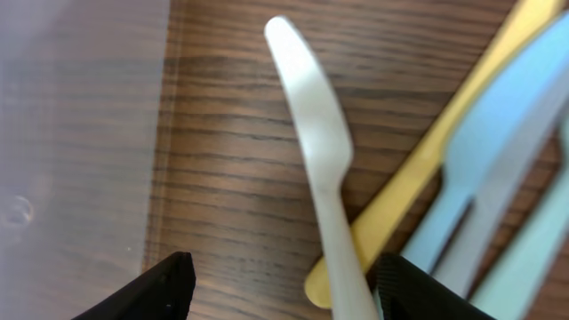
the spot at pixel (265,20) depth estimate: 13.3 centimetres
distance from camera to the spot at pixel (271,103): 13.9 centimetres
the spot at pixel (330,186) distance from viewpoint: 14.0 centimetres
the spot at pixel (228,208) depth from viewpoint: 15.2 centimetres
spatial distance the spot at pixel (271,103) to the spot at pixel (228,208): 5.9 centimetres
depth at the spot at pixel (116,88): 14.9 centimetres
